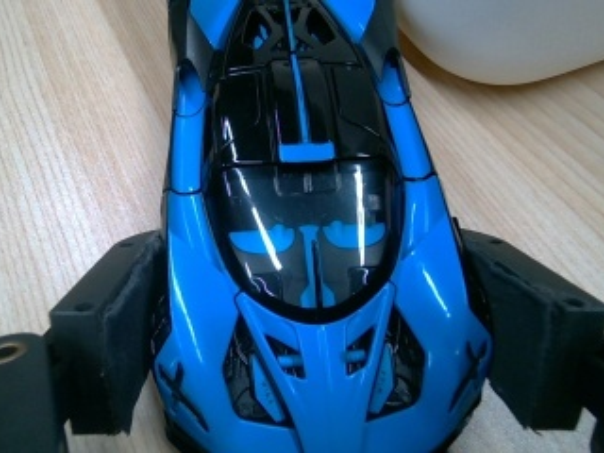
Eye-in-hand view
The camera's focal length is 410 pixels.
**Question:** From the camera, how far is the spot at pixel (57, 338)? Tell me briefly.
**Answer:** The camera is 59mm from the spot at pixel (57, 338).

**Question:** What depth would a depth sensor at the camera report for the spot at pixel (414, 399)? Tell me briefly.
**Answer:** 70mm.

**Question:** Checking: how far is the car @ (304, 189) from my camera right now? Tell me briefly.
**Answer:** I'd estimate 77mm.

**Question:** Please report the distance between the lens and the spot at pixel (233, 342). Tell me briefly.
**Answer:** About 69mm.

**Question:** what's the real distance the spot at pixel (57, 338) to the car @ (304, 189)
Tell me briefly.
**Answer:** I'd say 48mm.

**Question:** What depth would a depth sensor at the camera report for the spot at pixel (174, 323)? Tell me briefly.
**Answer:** 70mm from the camera.

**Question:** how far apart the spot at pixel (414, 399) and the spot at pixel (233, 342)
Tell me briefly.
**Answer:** I'd say 32mm.

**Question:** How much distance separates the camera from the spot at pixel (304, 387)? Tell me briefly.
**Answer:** 67mm.

